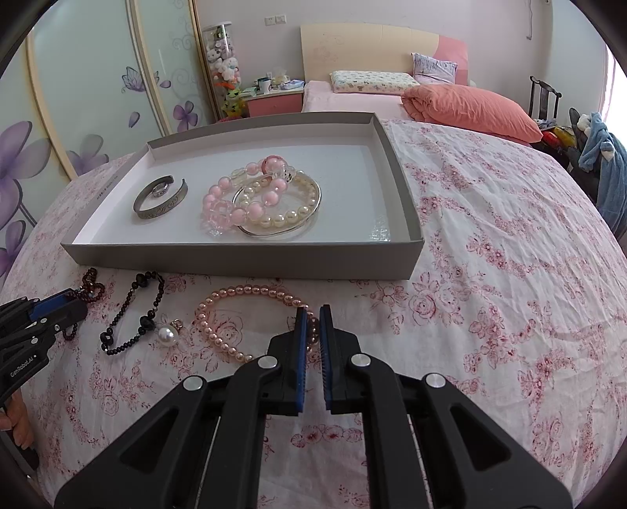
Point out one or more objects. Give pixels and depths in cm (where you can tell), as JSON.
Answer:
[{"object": "pearl pendant", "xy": [166, 333], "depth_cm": 11.5}, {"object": "silver cuff", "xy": [160, 201]}, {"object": "rose pearl bracelet", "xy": [250, 321]}, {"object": "floral cloth", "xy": [510, 274], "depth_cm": 13.1}, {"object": "black bead bracelet", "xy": [131, 313]}, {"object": "grey tray", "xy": [243, 260], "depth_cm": 12.9}]

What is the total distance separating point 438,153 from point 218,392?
291 millimetres

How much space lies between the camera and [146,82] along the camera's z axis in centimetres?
91.4

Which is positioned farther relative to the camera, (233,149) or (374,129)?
(233,149)

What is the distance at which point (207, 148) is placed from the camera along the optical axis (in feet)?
0.901

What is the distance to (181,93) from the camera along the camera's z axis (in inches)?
51.02

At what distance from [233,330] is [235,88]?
84.28 inches

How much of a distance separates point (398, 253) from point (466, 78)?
2435 mm

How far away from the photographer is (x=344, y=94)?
1.328 metres

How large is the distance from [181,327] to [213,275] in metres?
0.041

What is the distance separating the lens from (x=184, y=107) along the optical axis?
1.368 metres

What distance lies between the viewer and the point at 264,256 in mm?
125

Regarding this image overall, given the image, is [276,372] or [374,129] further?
[374,129]

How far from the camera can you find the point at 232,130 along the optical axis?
10.40 inches

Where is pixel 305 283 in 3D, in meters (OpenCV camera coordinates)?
(-0.005, 0.017, 0.142)

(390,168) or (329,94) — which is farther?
(329,94)

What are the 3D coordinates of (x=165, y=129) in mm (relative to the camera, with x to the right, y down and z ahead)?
(-965, -816, 1203)

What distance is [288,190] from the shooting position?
19.8cm
